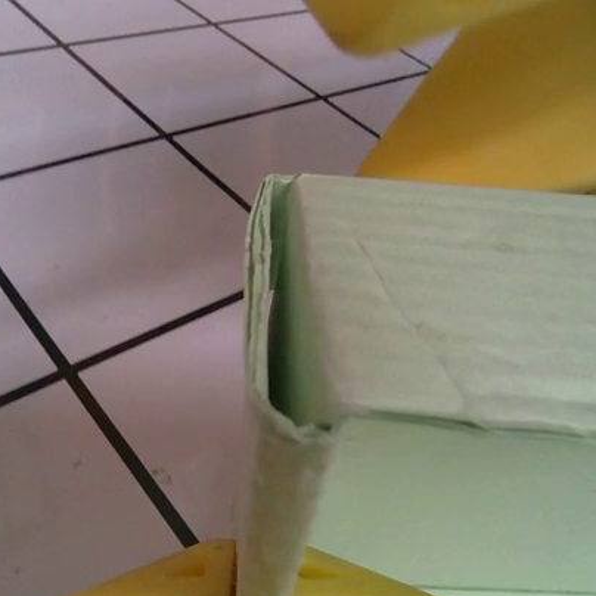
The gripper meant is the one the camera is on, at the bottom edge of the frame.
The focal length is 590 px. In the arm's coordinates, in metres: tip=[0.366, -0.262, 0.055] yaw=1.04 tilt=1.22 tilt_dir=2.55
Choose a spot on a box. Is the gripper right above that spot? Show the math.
Box: pixel (481, 325)
Where the gripper would land: (250, 569)
Offset right in the image ≈ 0.014 m
Offset up in the image ≈ 0.002 m
Image right, in the arm's axes = (cos(yaw), sin(yaw)) = (cos(1.04), sin(1.04)) = (0.506, 0.862)
Image up, in the arm's axes = (-sin(yaw), cos(yaw)) = (-0.862, 0.506)
Move = offset right × image right + offset up × image up = 0.014 × (0.506, 0.862) + 0.002 × (-0.862, 0.506) = (0.005, 0.013) m
Target = tip + move = (0.366, -0.262) + (0.005, 0.013) = (0.371, -0.249) m
Distance to move = √(0.005² + 0.013²) = 0.014 m
Lined up (within 0.02 m)? 0.014 < 0.02, so yes
